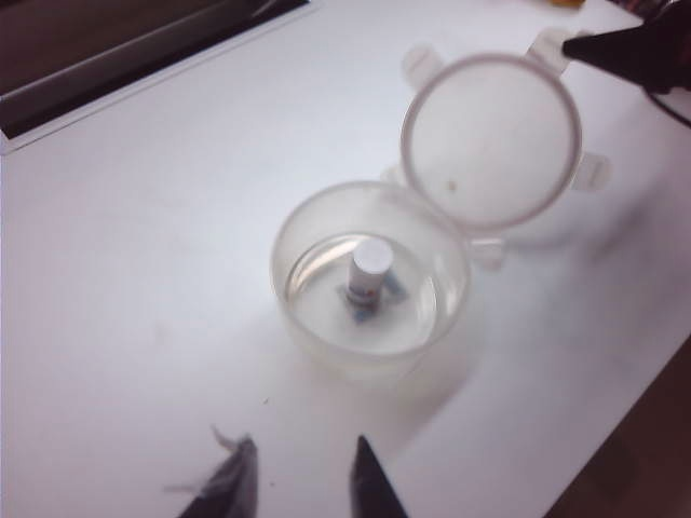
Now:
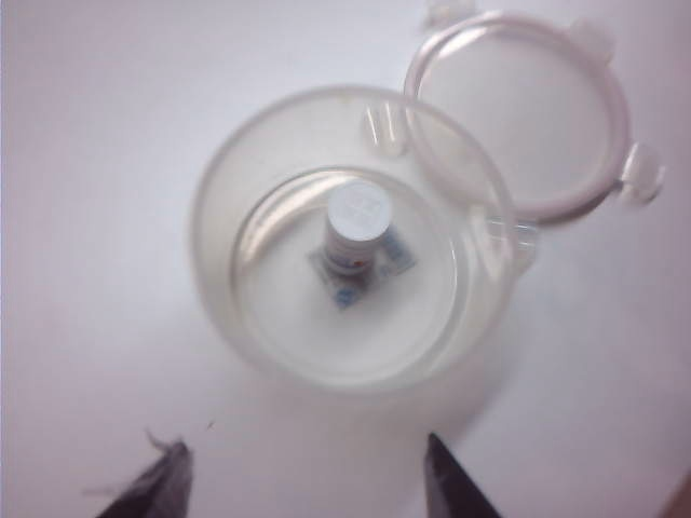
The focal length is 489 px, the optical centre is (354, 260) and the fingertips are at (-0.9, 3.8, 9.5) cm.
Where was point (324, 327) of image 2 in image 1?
[346, 336]
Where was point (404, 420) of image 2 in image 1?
[401, 399]
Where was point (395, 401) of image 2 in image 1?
[394, 386]
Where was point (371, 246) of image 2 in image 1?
[380, 280]
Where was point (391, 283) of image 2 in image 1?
[391, 309]
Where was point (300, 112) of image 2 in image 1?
[338, 195]
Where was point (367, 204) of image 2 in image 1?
[378, 251]
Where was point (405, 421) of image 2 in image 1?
[401, 399]
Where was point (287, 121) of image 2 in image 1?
[330, 200]
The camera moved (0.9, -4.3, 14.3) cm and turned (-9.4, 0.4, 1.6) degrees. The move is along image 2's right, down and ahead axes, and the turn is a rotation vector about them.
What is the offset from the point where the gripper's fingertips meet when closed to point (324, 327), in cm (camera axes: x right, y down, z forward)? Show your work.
Match in image 1: (346, 336)
Lens distortion: small
Corrected for the turn = (346, 336) rotated by (9.4, -0.4, -1.6) degrees = (344, 255)
Disparity in y = 255 - 327 = -72 px
Pixels from centre = 255 - 260 = -5 px
Depth = (focal length * move down - pixels from centre * move ahead) / disparity = (489 * (-4.3) - (-5) * 14.3) / (-72) = (-2102.7 - (-71.5)) / (-72) = -2031.2 / (-72) = 28.2 cm
Right of the camera = (x - centre x) * depth / focal length = (324 - 354) * 28.2 / 489 = -1.7 cm
Down from the camera = (y - centre y) * depth / focal length = (327 - 260) * 28.2 / 489 = 3.9 cm
From the fingertips = (right, down, depth) - fingertips = (-1.7, 3.9, 28.2) - (-0.9, 3.8, 9.5) = (-0.8, 0.1, 18.7) cm
Between the fingers? no
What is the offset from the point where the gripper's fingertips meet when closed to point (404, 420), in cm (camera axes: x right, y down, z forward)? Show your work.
Match in image 1: (401, 399)
Lens distortion: small
Corrected for the turn = (401, 399) rotated by (9.4, -0.4, -1.6) degrees = (399, 314)
Disparity in y = 314 - 420 = -106 px
Pixels from centre = 314 - 260 = 54 px
Depth = (focal length * move down - pixels from centre * move ahead) / disparity = (489 * (-4.3) - 54 * 14.3) / (-106) = (-2102.7 - 772.2) / (-106) = -2874.9 / (-106) = 27.1 cm
Right of the camera = (x - centre x) * depth / focal length = (404 - 354) * 27.1 / 489 = 2.8 cm
Down from the camera = (y - centre y) * depth / focal length = (420 - 260) * 27.1 / 489 = 8.9 cm
From the fingertips = (right, down, depth) - fingertips = (2.8, 8.9, 27.1) - (-0.9, 3.8, 9.5) = (3.7, 5.1, 17.6) cm
Between the fingers? no
